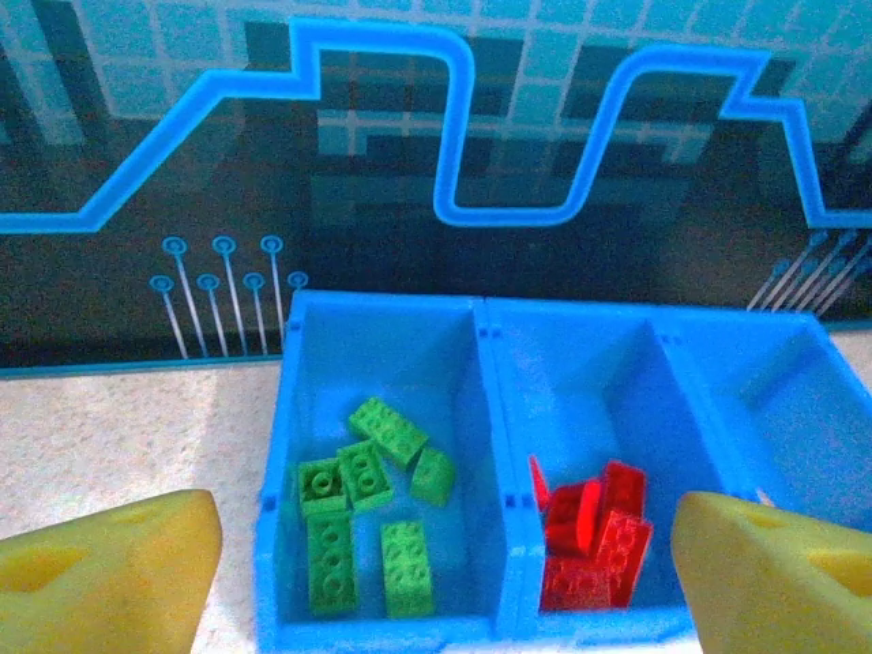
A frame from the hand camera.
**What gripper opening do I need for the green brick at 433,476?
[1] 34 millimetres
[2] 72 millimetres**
1

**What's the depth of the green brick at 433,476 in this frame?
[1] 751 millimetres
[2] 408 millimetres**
2

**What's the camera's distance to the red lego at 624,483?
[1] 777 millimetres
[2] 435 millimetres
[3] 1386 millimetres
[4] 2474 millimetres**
2

